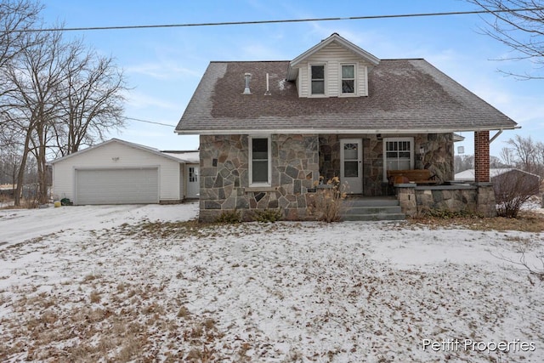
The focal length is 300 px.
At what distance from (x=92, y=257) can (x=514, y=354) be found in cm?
671

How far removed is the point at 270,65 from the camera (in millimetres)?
14406

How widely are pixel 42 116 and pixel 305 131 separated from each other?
16.7m

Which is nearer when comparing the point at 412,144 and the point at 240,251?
the point at 240,251

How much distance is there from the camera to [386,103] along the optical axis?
10711 mm

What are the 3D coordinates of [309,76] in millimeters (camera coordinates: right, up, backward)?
(1399, 3868, -11016)

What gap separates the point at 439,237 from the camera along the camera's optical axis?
6961 millimetres

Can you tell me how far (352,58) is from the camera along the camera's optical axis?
10.9 m

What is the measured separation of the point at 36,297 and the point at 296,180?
6.86 metres

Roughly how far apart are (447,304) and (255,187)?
6.33 m

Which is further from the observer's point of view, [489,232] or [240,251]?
[489,232]

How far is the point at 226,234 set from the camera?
7.70 metres

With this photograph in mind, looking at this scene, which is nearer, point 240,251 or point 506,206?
point 240,251

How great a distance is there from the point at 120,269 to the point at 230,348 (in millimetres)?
3132

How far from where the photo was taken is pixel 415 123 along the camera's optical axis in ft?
31.0

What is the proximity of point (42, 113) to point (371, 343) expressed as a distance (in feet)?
68.0

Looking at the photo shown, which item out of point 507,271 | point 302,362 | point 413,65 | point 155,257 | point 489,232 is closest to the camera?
point 302,362

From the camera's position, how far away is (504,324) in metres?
3.44

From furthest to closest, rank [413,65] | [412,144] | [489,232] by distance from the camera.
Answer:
[413,65] > [412,144] > [489,232]

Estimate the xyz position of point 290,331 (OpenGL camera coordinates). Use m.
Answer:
(0.20, -1.65, -3.28)

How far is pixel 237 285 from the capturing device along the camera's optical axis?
4.43m

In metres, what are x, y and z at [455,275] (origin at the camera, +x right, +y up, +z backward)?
(2.92, -1.49, -4.75)

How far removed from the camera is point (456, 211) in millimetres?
9539
